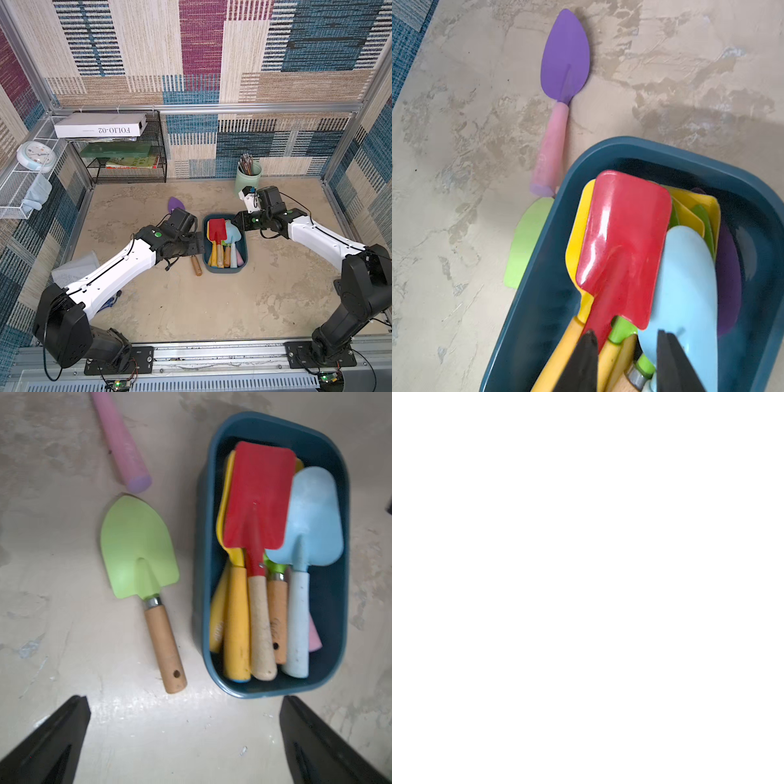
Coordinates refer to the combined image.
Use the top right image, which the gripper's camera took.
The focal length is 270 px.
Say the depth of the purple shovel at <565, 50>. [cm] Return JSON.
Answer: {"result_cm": 33.6}
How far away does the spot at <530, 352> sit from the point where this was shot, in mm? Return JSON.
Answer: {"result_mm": 238}
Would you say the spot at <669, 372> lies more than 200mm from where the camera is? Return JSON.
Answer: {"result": false}
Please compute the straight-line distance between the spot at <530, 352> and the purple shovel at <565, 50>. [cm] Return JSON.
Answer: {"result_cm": 30.2}
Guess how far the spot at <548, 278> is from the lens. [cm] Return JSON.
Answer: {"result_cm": 23.2}
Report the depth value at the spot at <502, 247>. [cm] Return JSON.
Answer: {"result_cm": 33.8}
